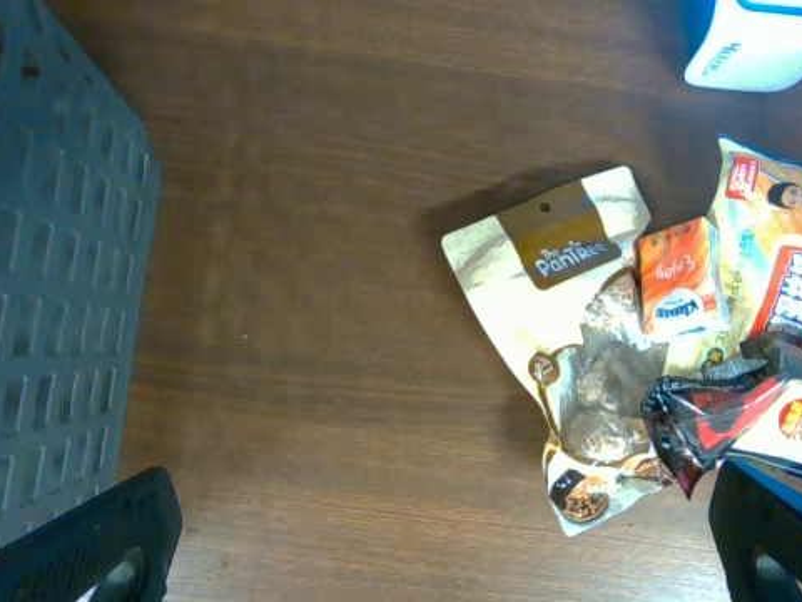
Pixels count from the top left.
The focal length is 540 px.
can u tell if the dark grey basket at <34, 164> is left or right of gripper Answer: left
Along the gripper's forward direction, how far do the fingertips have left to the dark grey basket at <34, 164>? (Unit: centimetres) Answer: I'd say 18 cm.
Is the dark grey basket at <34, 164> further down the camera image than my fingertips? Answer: No.
